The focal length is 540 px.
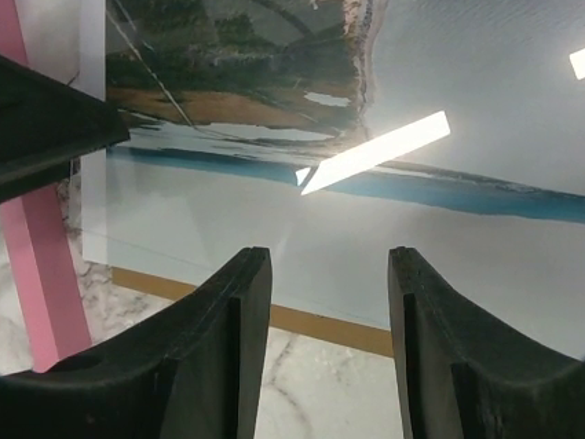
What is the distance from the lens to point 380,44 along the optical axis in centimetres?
19.8

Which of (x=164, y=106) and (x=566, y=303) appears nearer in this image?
(x=566, y=303)

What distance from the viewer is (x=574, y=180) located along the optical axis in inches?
6.87

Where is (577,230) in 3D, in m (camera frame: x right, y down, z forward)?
(0.098, 0.004, 0.177)

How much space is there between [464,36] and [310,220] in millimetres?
94

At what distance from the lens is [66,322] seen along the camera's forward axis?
29.7cm

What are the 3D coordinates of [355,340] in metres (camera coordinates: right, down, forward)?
(0.027, 0.050, 0.225)

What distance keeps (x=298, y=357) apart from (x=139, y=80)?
0.479 feet

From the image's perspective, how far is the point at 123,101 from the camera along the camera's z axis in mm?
263

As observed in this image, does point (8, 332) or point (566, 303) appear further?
point (8, 332)

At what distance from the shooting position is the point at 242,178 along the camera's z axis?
0.780ft

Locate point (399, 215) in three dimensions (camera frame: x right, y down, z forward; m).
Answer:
(0.042, -0.002, 0.207)

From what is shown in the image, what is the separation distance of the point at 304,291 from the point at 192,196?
69 mm

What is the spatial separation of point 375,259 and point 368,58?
7.9cm

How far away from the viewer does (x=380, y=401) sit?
22.9cm

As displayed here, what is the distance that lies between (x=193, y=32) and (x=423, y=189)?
0.400 feet

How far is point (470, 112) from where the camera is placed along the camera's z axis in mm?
187

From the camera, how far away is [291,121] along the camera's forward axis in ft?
0.728

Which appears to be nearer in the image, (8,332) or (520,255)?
(520,255)

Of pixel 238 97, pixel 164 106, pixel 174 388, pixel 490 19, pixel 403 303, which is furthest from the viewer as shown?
pixel 164 106

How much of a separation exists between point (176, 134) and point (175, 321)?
168 millimetres

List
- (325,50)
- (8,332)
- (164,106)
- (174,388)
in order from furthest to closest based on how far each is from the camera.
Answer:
(8,332), (164,106), (325,50), (174,388)

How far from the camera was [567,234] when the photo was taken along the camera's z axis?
17.9cm
